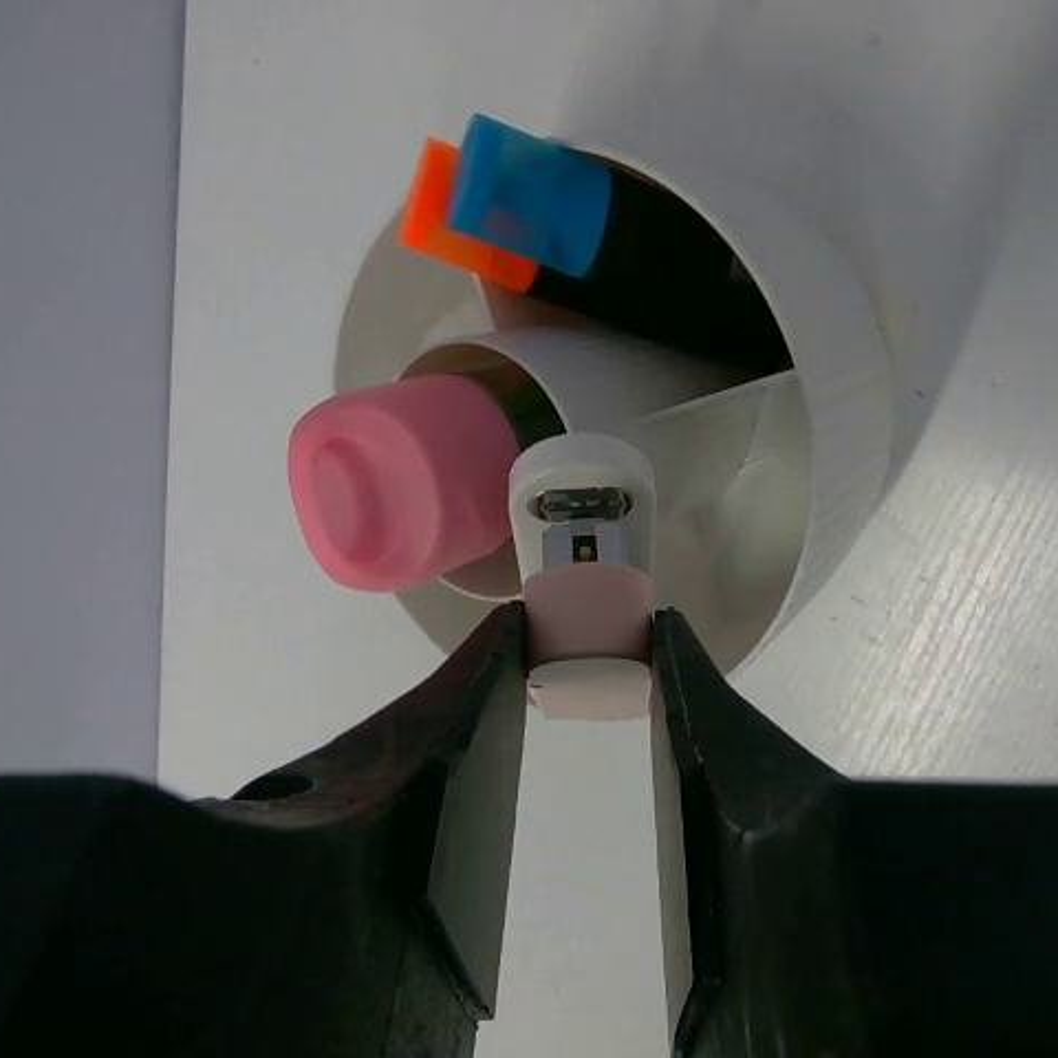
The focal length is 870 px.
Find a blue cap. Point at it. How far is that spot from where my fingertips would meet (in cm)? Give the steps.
Where the fingertips would meet: at (589, 634), depth ≈ 14.9 cm
Blue cap: at (527, 197), depth ≈ 18.7 cm
Forward = object depth - fingertip depth = 18.7 - 14.9 = 3.8 cm
Right of the fingertips ≈ -1.5 cm
Down from the fingertips ≈ -9.0 cm
Distance = sqrt(forward^2 + right^2 + down^2) = sqrt(3.8^2 + (-1.5)^2 + (-9.0)^2) = 9.9 cm
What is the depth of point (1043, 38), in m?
0.218
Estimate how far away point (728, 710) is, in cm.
9.9
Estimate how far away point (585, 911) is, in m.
0.387
